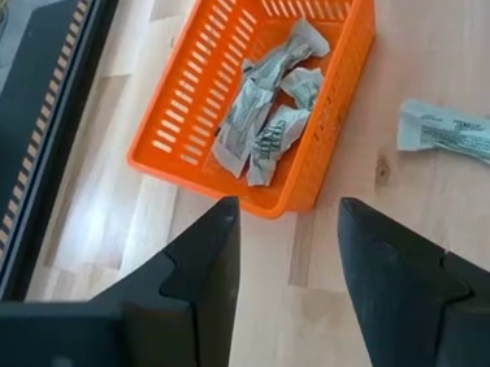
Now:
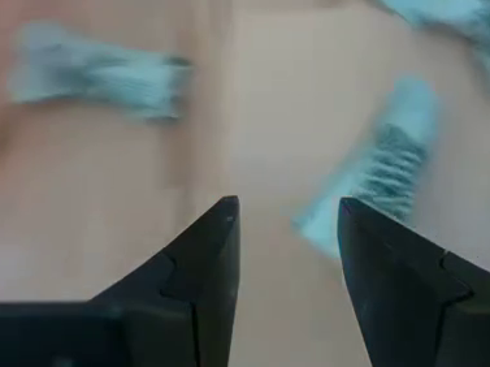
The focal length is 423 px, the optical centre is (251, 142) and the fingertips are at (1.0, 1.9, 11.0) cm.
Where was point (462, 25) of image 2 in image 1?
out of view
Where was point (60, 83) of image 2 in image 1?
[430, 140]
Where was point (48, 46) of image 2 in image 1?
[421, 115]
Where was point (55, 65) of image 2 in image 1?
[426, 128]
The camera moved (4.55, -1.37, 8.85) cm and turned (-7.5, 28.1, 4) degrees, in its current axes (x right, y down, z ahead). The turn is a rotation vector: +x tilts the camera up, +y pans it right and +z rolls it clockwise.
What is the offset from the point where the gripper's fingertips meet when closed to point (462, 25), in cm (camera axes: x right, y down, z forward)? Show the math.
In image 1: out of view, so can't triangulate
Estimated depth ≈ 13.9 cm
Right of the camera = (x - centre x) × depth / focal length = (462 - 251) × 13.9 / 423 = 6.9 cm
Down from the camera = (y - centre y) × depth / focal length = (25 - 142) × 13.9 / 423 = -3.8 cm
From the fingertips = (right, down, depth) - fingertips = (6.9, -3.8, 13.9) - (1.0, 1.9, 11.0) = (5.9, -5.7, 2.9) cm
Between the fingers? no
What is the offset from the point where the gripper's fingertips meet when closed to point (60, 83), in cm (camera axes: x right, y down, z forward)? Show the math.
In image 1: (430, 140)
Lens distortion: small
Corrected for the turn = (430, 140) rotated by (7.5, -28.1, -4) degrees = (211, 81)
Disparity in x = 211 - 60 = 151 px
Pixels from centre = 211 - 251 = -40 px
Depth = (focal length × move right - pixels from centre × move ahead) / disparity = (423 × 4.55 - (-40) × 8.85) / 151 = (1924.65 - (-354)) / 151 = 2278.65 / 151 = 15.1 cm
Right of the camera = (x - centre x) × depth / focal length = (60 - 251) × 15.1 / 423 = -6.8 cm
Down from the camera = (y - centre y) × depth / focal length = (83 - 142) × 15.1 / 423 = -2.1 cm
From the fingertips = (right, down, depth) - fingertips = (-6.8, -2.1, 15.1) - (1.0, 1.9, 11.0) = (-7.8, -4.0, 4.1) cm
Between the fingers? no
